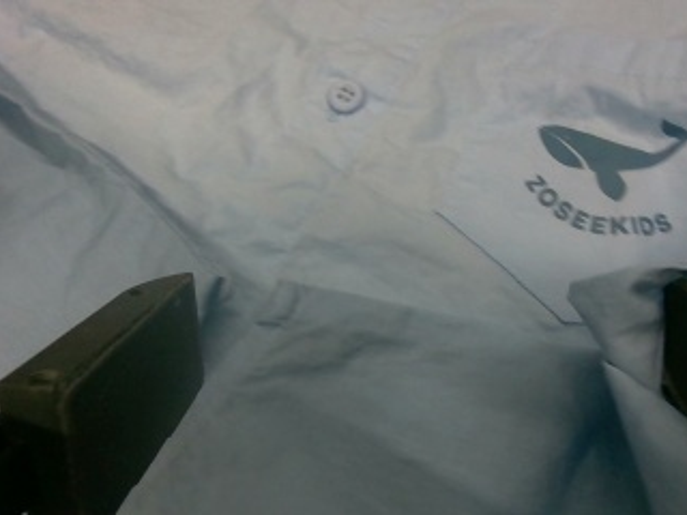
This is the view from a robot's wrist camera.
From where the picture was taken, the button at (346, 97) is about 6.3 in away.
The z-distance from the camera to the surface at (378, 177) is 5.7 in.
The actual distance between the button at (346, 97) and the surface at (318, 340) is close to 3.3 in.
